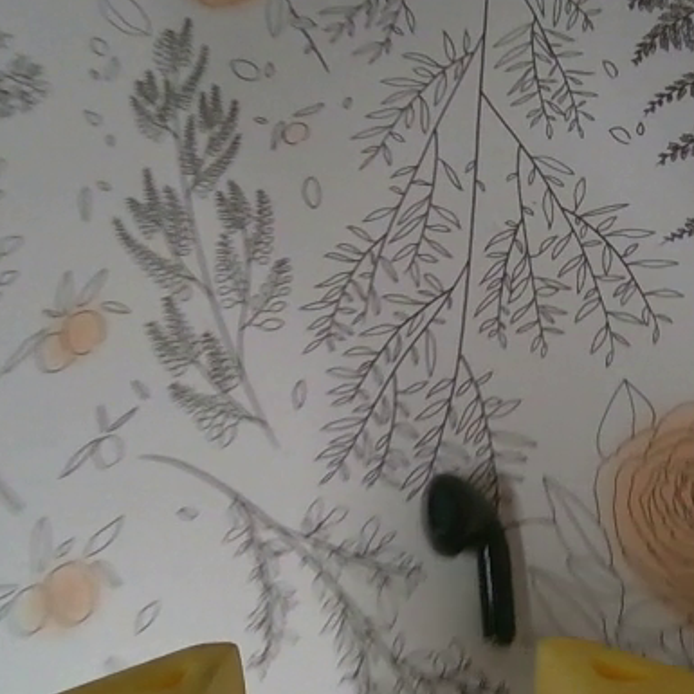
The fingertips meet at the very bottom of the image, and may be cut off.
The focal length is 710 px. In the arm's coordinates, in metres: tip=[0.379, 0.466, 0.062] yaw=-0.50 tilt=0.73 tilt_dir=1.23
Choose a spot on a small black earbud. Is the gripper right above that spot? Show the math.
Small black earbud: at (460, 521)
Going straight down, the gripper lands at: (418, 654)
Gap right in the image ≈ 0.010 m
Gap up in the image ≈ 0.024 m
Image right, in the arm's axes = (cos(yaw), sin(yaw)) = (cos(-0.50), sin(-0.50)) = (0.878, -0.479)
Image up, in the arm's axes = (-sin(yaw), cos(yaw)) = (0.479, 0.878)
Move = gap right × image right + gap up × image up = 0.010 × (0.878, -0.479) + 0.024 × (0.479, 0.878) = (0.020, 0.016) m
Target = tip + move = (0.379, 0.466) + (0.020, 0.016) = (0.399, 0.482) m
Length of the move = √(0.020² + 0.016²) = 0.026 m
Lined up (within 0.02 m)? 0.026 ≥ 0.02, so no
